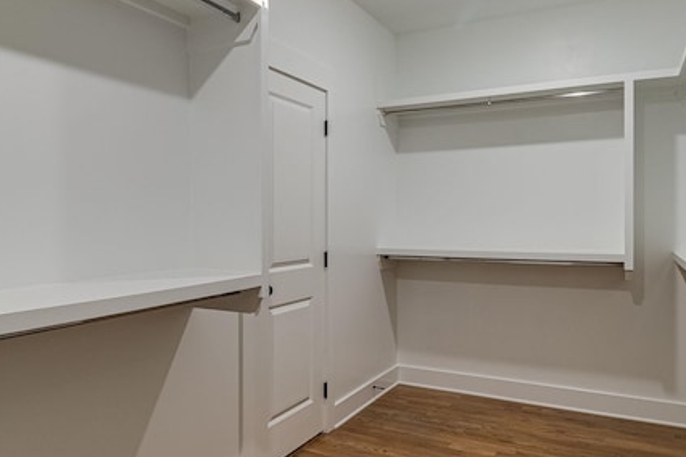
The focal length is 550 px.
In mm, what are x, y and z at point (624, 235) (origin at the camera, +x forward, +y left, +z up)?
(3258, -1661, -44)

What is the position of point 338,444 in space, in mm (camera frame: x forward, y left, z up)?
(2922, 23, -1165)

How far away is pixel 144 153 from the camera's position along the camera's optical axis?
1970 mm

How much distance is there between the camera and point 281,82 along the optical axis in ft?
8.88

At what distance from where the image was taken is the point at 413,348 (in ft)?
13.1

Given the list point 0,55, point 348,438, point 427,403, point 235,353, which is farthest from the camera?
point 427,403

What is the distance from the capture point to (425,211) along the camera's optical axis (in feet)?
12.9

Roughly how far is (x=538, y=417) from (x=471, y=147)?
1801mm

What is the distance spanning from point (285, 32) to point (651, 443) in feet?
9.61

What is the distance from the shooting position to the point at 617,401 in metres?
3.39

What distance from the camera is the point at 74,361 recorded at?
169 centimetres

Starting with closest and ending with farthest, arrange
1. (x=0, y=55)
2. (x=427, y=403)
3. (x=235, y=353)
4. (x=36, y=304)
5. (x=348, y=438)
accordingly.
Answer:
(x=36, y=304), (x=0, y=55), (x=235, y=353), (x=348, y=438), (x=427, y=403)

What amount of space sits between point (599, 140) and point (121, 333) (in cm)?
296

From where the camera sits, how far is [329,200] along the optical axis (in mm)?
3125

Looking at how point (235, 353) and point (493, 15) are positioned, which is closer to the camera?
point (235, 353)

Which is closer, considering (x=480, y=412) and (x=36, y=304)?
(x=36, y=304)

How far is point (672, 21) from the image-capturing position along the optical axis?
325 cm

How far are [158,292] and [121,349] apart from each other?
0.51 meters

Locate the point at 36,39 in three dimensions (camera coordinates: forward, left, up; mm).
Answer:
(1625, 912, 562)

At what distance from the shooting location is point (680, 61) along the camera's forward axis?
3119 mm

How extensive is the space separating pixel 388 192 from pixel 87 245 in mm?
2486

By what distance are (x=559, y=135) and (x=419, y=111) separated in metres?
0.94
